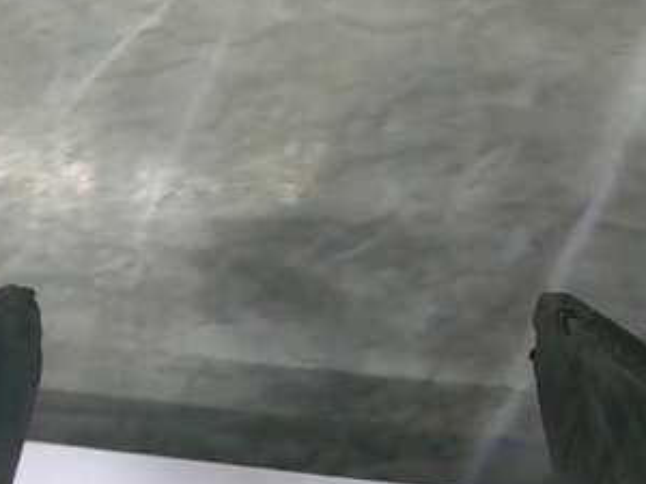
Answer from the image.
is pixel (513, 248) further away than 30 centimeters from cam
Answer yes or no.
no

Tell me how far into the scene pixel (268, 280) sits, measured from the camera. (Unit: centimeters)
18.1 centimeters from the camera.

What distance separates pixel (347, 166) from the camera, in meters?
Somewhere near 0.173 meters.

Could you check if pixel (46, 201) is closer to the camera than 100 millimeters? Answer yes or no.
no

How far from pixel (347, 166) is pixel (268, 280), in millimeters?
approx 27 millimeters

